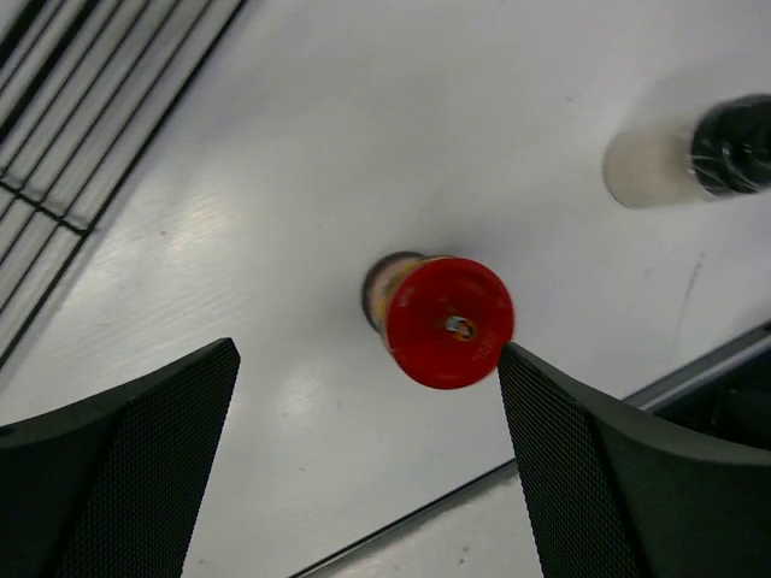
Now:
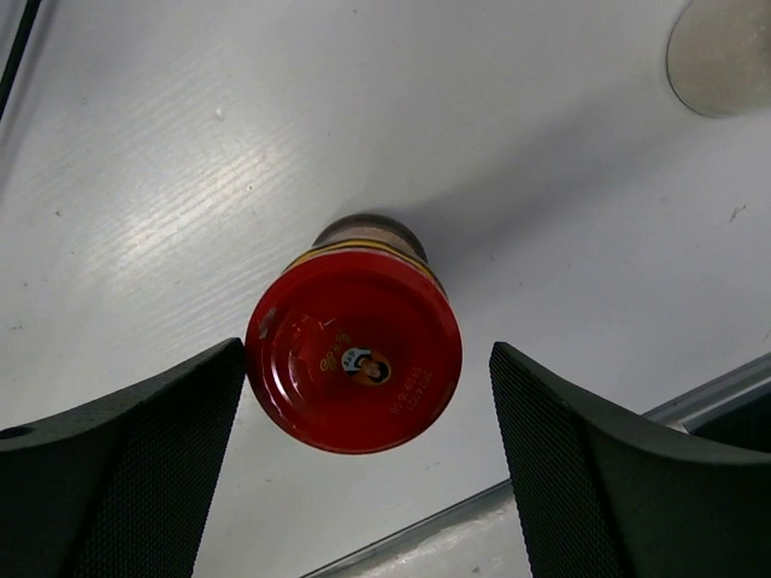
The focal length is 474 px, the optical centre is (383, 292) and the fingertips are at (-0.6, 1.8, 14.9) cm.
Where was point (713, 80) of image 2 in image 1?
[634, 184]
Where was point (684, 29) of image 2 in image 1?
[615, 151]
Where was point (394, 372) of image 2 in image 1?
[477, 332]
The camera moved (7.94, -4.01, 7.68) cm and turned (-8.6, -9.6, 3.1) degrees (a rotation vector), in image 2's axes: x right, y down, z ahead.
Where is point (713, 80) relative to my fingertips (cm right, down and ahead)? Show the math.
Match in image 1: (634, 184)
Lens distortion: small
Without the rotation = (634, 184) rotated by (8.6, 9.6, -3.1) degrees = (755, 69)
Disparity in x = 755 - 713 = 42 px
Pixels from centre = 755 - 383 = 372 px
Depth = (focal length × move right - pixels from centre × move ahead) / disparity = (474 × 7.94 - 372 × 7.68) / 42 = (3763.56 - 2856.96) / 42 = 906.6 / 42 = 21.6 cm
Right of the camera ≈ 15.2 cm
Down from the camera ≈ -9.8 cm
From the fingertips = (right, down, depth) - fingertips = (15.2, -9.8, 21.6) - (-0.6, 1.8, 14.9) = (15.8, -11.6, 6.7) cm
Between the fingers? no
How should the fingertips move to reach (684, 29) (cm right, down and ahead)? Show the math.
Match in image 1: (615, 151)
Lens distortion: small
Without the rotation = (615, 151) rotated by (8.6, 9.6, -3.1) degrees = (732, 31)
Disparity in x = 732 - 684 = 48 px
Pixels from centre = 732 - 383 = 349 px
Depth = (focal length × move right - pixels from centre × move ahead) / disparity = (474 × 7.94 - 349 × 7.68) / 48 = (3763.56 - 2680.32) / 48 = 1083.24 / 48 = 22.6 cm
Right of the camera ≈ 14.6 cm
Down from the camera ≈ -12.8 cm
From the fingertips = (right, down, depth) - fingertips = (14.6, -12.8, 22.6) - (-0.6, 1.8, 14.9) = (15.2, -14.6, 7.7) cm
Between the fingers? no
